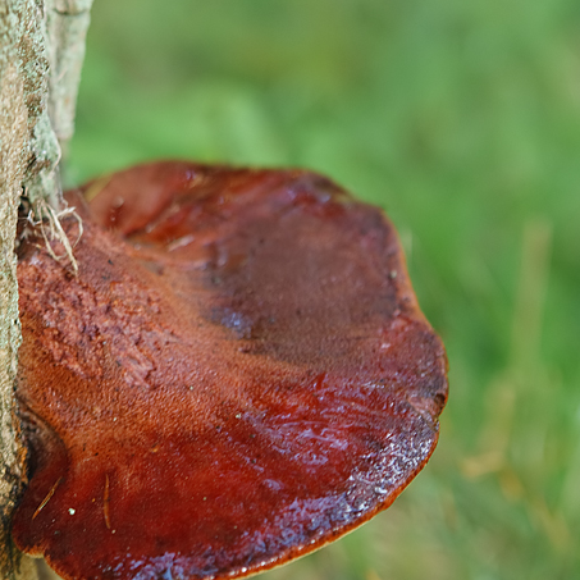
Range to the reddish brown mushroom cap at pixel (217, 378)? 0.383 m
Estimate the distance from the camera to point (282, 332). 0.412 m
At what distance from the camera does point (99, 279) appear? 0.385 m
Checking: how far is point (260, 222) from my camera right now? 0.462 m
How far away from the viewer does point (251, 217) sit? 0.464 m
